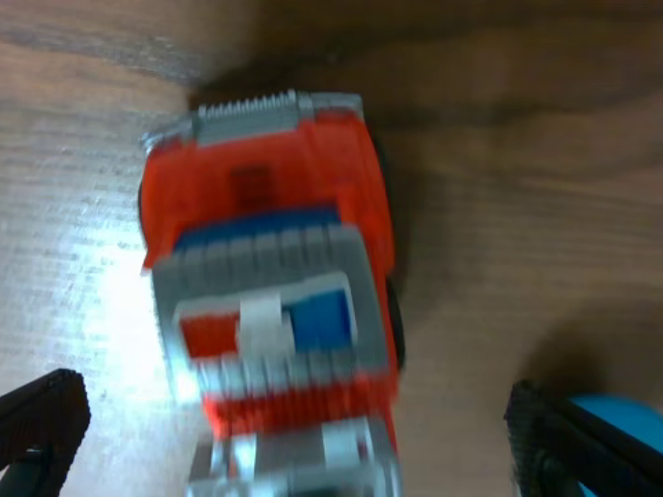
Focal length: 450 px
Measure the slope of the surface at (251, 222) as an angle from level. 78 degrees
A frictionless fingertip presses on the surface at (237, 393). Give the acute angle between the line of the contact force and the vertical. 4 degrees
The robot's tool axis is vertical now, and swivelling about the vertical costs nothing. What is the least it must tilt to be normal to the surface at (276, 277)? 42 degrees
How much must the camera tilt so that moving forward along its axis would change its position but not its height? 68 degrees
